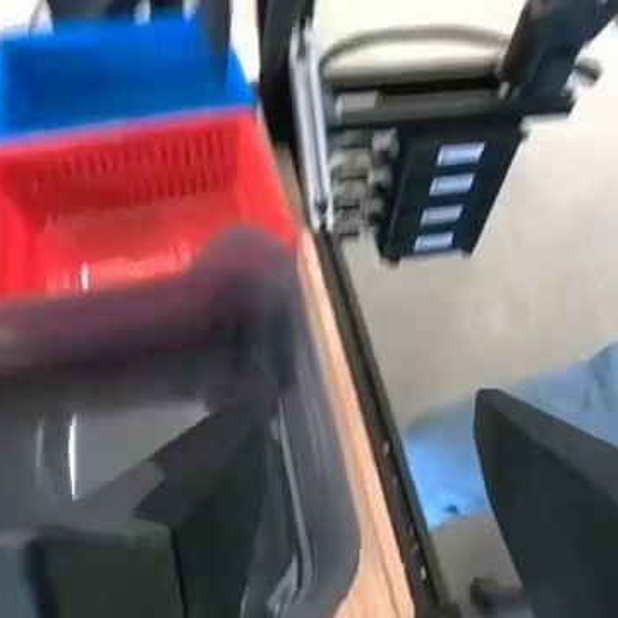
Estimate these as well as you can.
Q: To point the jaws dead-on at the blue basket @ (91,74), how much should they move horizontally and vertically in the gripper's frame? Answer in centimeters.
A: left: 18.5 and up: 8.3
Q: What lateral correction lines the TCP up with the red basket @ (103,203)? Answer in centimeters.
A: left: 15.2
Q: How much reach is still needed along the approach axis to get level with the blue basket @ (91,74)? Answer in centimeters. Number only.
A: 35.2
